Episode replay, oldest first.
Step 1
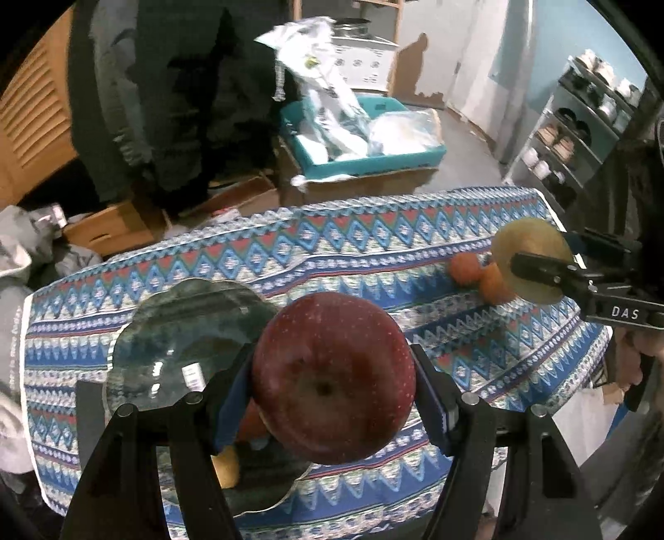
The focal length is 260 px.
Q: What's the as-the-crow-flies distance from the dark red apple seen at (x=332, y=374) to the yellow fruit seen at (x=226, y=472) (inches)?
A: 7.6
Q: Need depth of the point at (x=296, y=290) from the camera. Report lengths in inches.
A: 10.9
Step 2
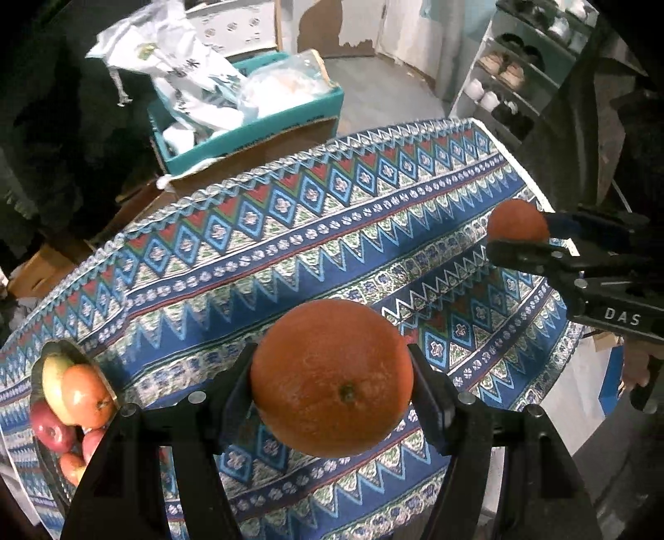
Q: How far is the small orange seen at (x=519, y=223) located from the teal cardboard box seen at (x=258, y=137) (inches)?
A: 15.6
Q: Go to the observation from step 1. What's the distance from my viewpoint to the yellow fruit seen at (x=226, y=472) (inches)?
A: 6.6
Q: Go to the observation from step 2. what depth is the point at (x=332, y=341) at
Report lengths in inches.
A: 3.2
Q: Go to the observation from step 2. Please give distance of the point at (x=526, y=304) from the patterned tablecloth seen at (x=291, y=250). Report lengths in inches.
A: 11.7
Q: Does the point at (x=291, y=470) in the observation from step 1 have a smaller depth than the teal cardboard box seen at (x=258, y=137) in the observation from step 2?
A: Yes.
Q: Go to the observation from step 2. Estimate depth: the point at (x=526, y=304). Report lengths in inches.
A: 9.9
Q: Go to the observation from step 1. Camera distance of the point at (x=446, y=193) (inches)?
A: 14.8
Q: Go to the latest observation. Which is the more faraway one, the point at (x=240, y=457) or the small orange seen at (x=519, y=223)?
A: point at (x=240, y=457)
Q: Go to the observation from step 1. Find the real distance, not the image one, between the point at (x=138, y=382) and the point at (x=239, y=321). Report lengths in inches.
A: 6.3
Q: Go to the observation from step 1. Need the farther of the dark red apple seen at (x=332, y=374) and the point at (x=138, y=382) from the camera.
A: point at (x=138, y=382)
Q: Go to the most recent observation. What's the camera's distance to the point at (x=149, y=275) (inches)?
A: 7.9
